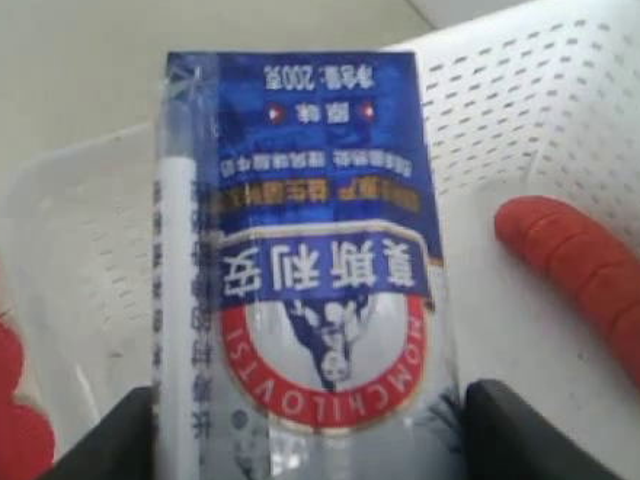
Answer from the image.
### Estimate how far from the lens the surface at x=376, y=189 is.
0.103 meters

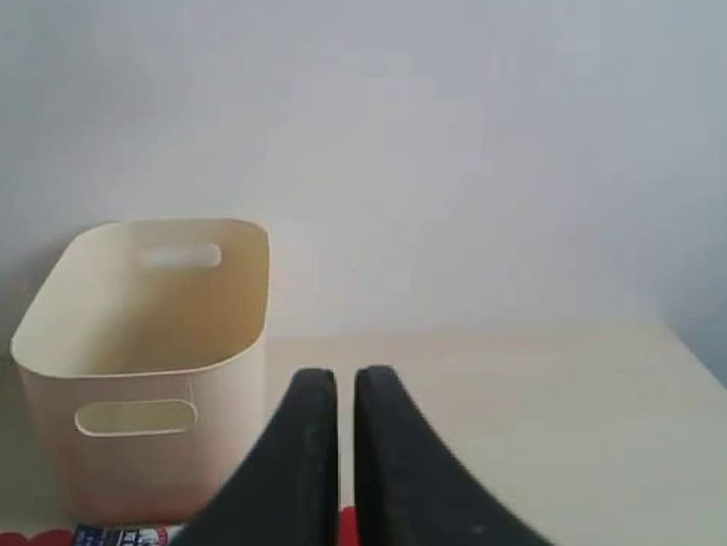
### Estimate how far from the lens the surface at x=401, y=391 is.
0.107 meters

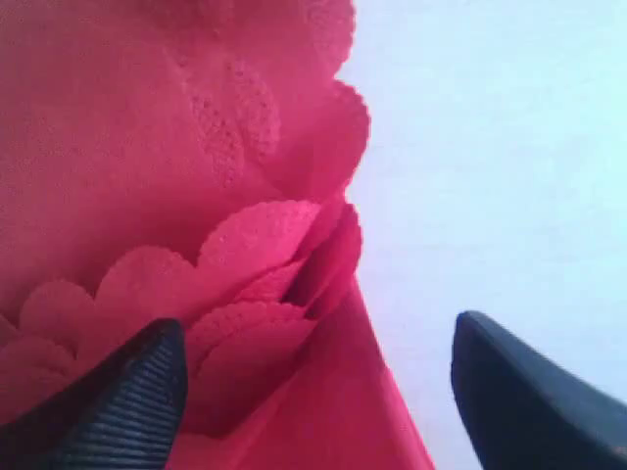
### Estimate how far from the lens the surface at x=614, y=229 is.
0.155 meters

